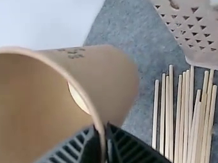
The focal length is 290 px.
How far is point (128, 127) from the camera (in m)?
0.387
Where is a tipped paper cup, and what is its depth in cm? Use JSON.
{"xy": [20, 110], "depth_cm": 17.9}
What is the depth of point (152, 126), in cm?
37.3
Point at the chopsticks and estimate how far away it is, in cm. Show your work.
Pixel: (183, 116)
Opposite edges: (153, 125), (211, 131)
Size in the image = √((211 − 153)² + (131 − 125)²) = 58 px
Real size ≈ 7.0 cm
Distance = focal length × real size ÷ size in the image = 290 × 7.0 ÷ 58 = 35.0 cm
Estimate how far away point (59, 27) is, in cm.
49.8
